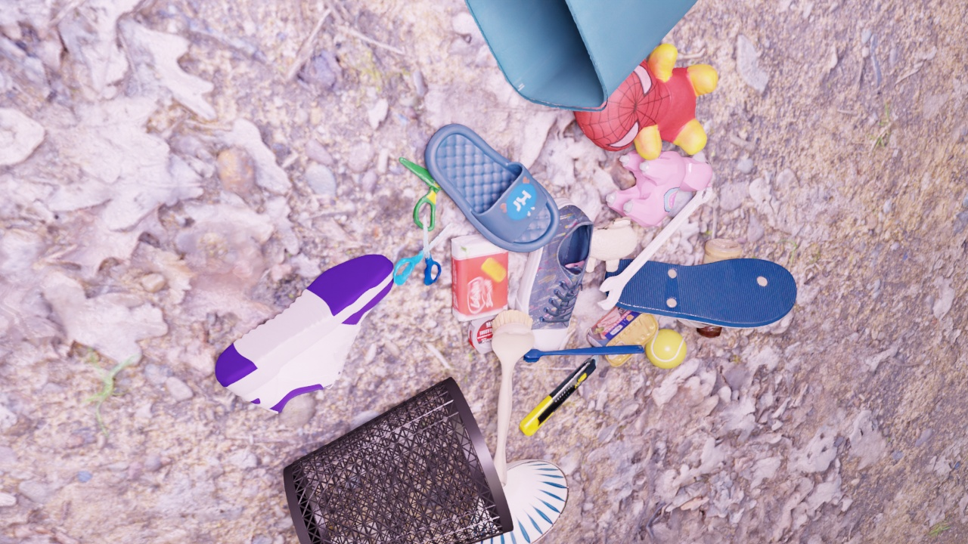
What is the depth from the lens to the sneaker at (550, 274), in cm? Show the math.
Edge pixels: (573, 203), (534, 348)
Physical size parallel to the image plane ≈ 21.1 cm
Size in the image = √((573 − 534)² + (348 − 203)²) = 150 px
Focal length ≈ 690 px
Distance from the camera = focal length × physical size ÷ size in the image = 690 × 21.1 ÷ 150 = 97.1 cm
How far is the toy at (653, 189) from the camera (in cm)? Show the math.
Edge pixels: (606, 202), (711, 169)
Physical size parallel to the image plane ≈ 16.0 cm
Size in the image = √((711 − 606)² + (202 − 169)²) = 110 px
Distance from the camera = focal length × physical size ÷ size in the image = 690 × 16.0 ÷ 110 = 100.4 cm
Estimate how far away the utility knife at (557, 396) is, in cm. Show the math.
Edge pixels: (522, 432), (596, 358)
Physical size parallel to the image plane ≈ 16.7 cm
Size in the image = √((596 − 522)² + (432 − 358)²) = 105 px
Distance from the camera = focal length × physical size ÷ size in the image = 690 × 16.7 ÷ 105 = 109.7 cm
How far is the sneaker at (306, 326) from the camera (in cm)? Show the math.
Edge pixels: (231, 391), (392, 263)
Physical size parallel to the image plane ≈ 25.3 cm
Size in the image = √((392 − 231)² + (391 − 263)²) = 206 px
Distance from the camera = focal length × physical size ÷ size in the image = 690 × 25.3 ÷ 206 = 84.7 cm
